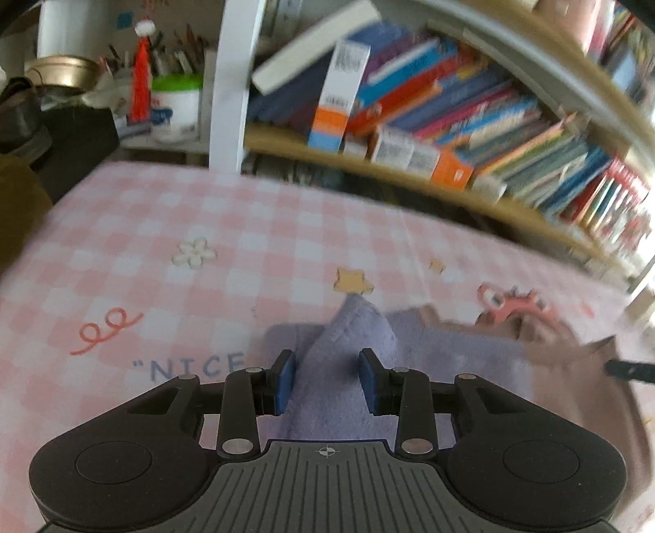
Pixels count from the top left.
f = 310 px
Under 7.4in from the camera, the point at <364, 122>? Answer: no
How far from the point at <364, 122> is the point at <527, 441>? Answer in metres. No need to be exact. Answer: approx. 0.41m
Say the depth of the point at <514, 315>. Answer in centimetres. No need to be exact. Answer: approx. 29cm
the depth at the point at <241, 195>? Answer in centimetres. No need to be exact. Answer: approx. 32cm
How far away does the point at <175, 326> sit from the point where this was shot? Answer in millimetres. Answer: approx. 190mm
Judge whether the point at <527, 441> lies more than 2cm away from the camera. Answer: yes
